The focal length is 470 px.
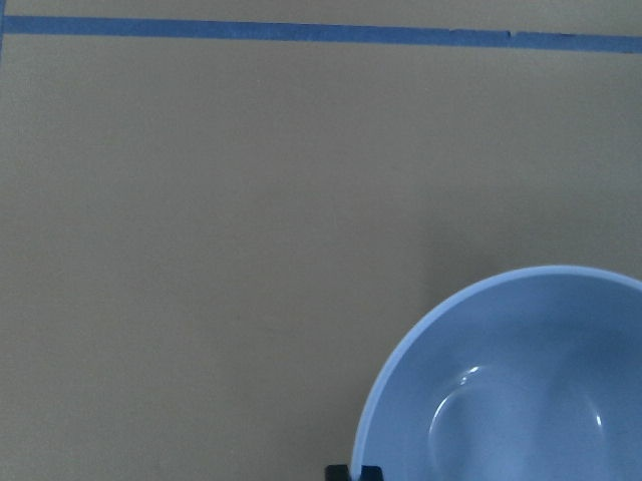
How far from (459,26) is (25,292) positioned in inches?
10.11

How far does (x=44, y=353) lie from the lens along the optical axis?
219mm

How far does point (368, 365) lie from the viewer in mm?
224

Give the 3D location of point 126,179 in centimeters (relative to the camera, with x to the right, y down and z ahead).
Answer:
(-9.6, -3.1, 23.0)

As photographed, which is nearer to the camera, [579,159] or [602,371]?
[602,371]

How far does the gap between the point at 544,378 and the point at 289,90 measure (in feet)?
0.595

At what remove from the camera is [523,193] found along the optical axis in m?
0.237

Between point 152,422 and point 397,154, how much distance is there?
0.175m

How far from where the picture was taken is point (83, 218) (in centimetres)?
22.7

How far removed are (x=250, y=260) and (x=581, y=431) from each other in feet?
0.546

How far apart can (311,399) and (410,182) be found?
117mm

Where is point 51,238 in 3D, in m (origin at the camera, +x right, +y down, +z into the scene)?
(-0.131, -0.002, 0.225)

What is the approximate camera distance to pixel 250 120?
0.236 metres

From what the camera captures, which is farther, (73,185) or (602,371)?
(73,185)

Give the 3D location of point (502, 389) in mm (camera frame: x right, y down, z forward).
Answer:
(80, 65, 205)

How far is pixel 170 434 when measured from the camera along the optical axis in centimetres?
21.7

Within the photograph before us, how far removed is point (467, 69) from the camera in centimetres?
24.4

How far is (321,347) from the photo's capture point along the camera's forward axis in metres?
0.224

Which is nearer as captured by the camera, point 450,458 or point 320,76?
point 450,458

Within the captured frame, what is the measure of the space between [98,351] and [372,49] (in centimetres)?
20.3

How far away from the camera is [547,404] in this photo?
0.203 metres
